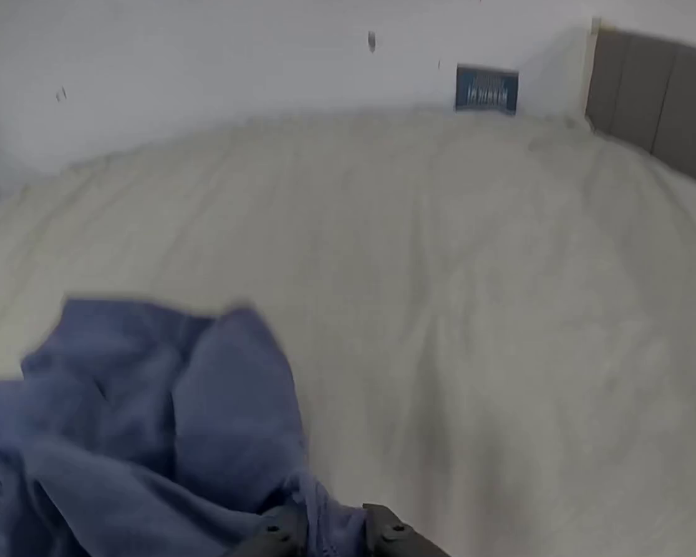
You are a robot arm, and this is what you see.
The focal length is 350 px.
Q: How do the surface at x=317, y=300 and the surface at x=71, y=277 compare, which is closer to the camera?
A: The surface at x=317, y=300 is closer.
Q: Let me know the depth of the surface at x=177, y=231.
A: Somewhere near 0.362m.
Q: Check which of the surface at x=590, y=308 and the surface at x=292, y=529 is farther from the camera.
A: The surface at x=590, y=308, it's more distant.
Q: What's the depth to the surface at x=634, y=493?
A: Roughly 0.128m from the viewpoint.
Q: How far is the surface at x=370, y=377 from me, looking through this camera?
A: 0.206m, roughly.
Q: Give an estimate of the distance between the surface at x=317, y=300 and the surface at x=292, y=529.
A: Around 0.189m, point to point.
